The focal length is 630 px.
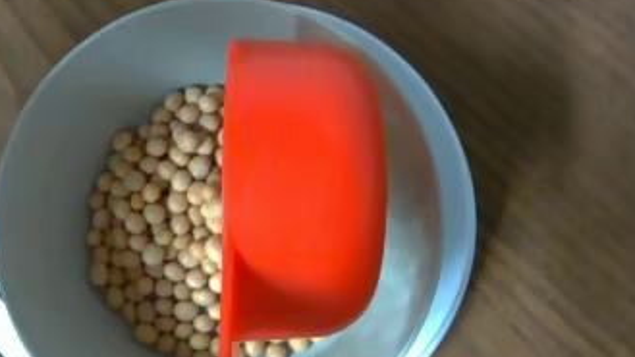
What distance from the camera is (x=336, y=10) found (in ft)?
0.823

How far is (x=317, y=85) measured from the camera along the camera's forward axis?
0.371 feet

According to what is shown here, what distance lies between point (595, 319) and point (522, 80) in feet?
0.292

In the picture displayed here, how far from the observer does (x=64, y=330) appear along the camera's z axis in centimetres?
16.9

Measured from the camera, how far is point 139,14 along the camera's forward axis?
16.4 centimetres

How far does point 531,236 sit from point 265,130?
15.8cm

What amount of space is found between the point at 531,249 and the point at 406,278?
0.090 meters

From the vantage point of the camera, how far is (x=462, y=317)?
0.770ft

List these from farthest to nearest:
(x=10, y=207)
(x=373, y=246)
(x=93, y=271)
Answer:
(x=93, y=271) → (x=10, y=207) → (x=373, y=246)

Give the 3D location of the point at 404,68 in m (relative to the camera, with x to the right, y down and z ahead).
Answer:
(0.026, -0.035, 0.208)

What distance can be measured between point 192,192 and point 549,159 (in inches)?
5.17

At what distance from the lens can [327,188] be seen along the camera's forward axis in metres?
0.107

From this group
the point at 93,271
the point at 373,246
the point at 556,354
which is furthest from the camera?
the point at 556,354

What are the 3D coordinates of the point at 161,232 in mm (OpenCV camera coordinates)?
(-49, 17, 191)

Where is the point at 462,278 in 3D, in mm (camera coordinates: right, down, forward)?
(45, 32, 205)

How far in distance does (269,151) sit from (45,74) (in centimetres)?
18.5

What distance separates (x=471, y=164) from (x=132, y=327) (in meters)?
0.135

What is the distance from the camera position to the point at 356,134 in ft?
0.366

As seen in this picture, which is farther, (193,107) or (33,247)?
(193,107)

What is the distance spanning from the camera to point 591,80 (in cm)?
24.5

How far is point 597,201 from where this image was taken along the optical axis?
9.40 inches

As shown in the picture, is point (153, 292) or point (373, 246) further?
point (153, 292)

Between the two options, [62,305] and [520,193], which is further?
[520,193]
